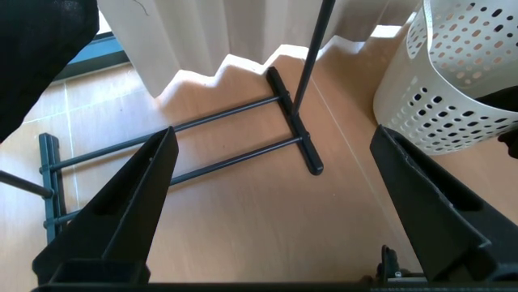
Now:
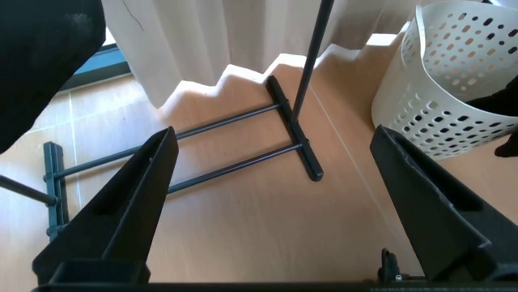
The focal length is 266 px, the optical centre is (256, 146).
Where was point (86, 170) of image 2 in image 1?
[82, 162]
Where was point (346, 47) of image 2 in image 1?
[349, 39]
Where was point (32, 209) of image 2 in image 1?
[29, 202]
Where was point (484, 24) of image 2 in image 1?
[493, 15]
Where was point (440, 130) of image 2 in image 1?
[444, 125]
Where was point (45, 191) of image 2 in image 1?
[41, 184]
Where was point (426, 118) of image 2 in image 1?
[430, 112]
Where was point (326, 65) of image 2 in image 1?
[329, 57]
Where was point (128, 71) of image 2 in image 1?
[125, 61]
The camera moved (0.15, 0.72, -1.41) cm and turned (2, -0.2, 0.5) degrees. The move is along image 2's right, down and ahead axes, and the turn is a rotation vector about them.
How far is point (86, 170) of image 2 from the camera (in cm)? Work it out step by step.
Match in image 1: (82, 162)
Lens distortion: small
Without the rotation = (82, 162) rotated by (-2, 0.2, -0.5) degrees = (83, 173)
Parallax in x = 83 - 86 = -3 px, too small to triangulate
Depth by eye: about 83.4 cm
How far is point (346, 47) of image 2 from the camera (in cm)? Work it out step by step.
Match in image 1: (349, 39)
Lens distortion: small
Without the rotation = (349, 39) rotated by (-2, 0.2, -0.5) degrees = (348, 49)
Parallax in x = 348 - 346 = 2 px, too small to triangulate
Depth by eye: about 103.9 cm
